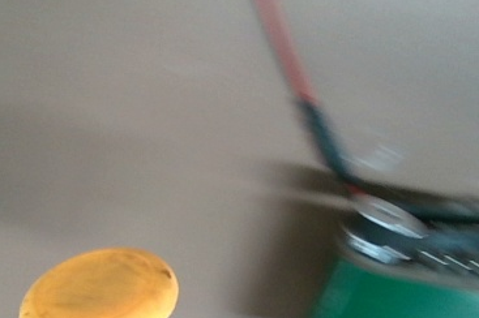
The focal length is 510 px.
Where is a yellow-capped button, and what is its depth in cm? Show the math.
Location: (103, 300)
Opposite edges: (22, 304), (175, 304)
Apparent size = 175 - 22 = 153 px
True size ≈ 3.7 cm
Distance from the camera = focal length * true size / apparent size = 510 * 3.7 / 153 = 12.3 cm
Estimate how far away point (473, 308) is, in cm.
26.2
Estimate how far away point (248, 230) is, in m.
0.31
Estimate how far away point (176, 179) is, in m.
0.29
